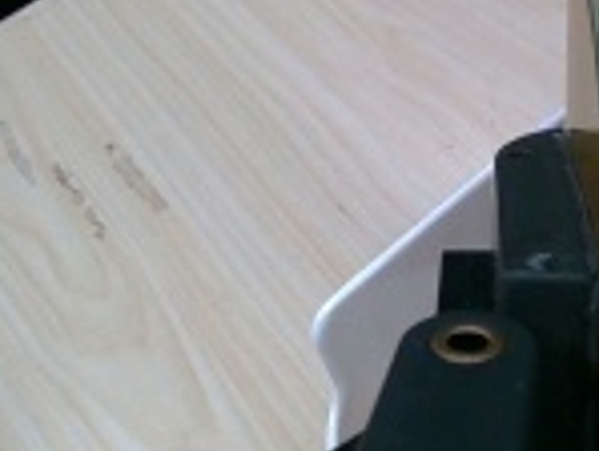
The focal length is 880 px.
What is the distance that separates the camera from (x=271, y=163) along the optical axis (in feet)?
1.259

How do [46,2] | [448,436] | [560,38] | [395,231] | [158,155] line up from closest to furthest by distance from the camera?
[448,436], [395,231], [560,38], [158,155], [46,2]

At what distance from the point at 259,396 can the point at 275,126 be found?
0.120m

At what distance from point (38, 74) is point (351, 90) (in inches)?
6.21

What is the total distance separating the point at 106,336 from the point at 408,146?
13.9 centimetres

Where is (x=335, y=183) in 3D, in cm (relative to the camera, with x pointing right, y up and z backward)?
(1.6, 1.8, -36.9)

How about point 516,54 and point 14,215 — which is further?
point 14,215

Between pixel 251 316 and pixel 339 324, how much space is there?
0.376 ft

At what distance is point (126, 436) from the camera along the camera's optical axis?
1.121ft

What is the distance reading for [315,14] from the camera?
0.420 m

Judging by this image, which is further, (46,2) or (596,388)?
(46,2)

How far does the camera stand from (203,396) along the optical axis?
13.39 inches

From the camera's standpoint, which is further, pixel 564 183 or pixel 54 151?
pixel 54 151

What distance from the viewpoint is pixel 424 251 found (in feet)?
0.805

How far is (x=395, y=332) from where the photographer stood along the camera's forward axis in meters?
0.256

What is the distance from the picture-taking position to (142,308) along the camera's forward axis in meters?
0.366

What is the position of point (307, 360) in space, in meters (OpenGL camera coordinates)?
(0.004, -0.049, -0.334)

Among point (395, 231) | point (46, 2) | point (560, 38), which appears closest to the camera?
point (395, 231)

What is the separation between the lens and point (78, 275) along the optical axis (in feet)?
1.257

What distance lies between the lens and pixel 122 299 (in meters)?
0.371

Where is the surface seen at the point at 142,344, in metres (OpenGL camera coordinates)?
(-0.057, -0.044, -0.358)

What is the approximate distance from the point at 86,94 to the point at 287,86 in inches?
3.82
